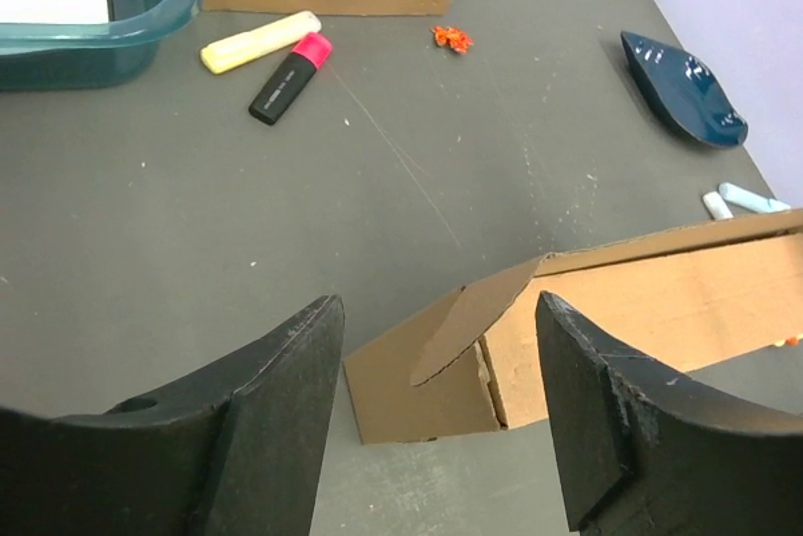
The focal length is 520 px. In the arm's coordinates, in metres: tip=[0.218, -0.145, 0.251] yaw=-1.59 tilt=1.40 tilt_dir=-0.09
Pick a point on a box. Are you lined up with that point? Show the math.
Box: at (702, 294)
Where the gripper would land if lowered vertically: (290, 433)
Error right in the image ≈ 0.180 m
Error up in the image ≈ 0.056 m
Image right, in the arm's axes = (cos(yaw), sin(yaw)) = (cos(-1.59), sin(-1.59)) = (-0.019, -1.000)
Image up, in the arm's axes = (-sin(yaw), cos(yaw)) = (1.000, -0.019)
Move = error right × image right + error up × image up = 0.180 × (-0.019, -1.000) + 0.056 × (1.000, -0.019) = (0.053, -0.181) m
New position = tip + move = (0.218, -0.145) + (0.053, -0.181) = (0.271, -0.326) m
Length of the move = √(0.053² + (-0.181)²) = 0.189 m
Lined up (within 0.02 m)? 0.189 ≥ 0.02, so no
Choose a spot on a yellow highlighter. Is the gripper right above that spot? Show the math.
Yellow highlighter: at (238, 50)
Where the gripper would land if lowered vertically: (290, 433)
Error right in the image ≈ -0.090 m
Error up in the image ≈ 0.291 m
Image right, in the arm's axes = (cos(yaw), sin(yaw)) = (cos(-1.59), sin(-1.59)) = (-0.019, -1.000)
Image up, in the arm's axes = (-sin(yaw), cos(yaw)) = (1.000, -0.019)
Move = error right × image right + error up × image up = -0.090 × (-0.019, -1.000) + 0.291 × (1.000, -0.019) = (0.293, 0.084) m
New position = tip + move = (0.218, -0.145) + (0.293, 0.084) = (0.511, -0.061) m
Length of the move = √(0.293² + 0.084²) = 0.305 m
Lined up (within 0.02 m)? 0.305 ≥ 0.02, so no
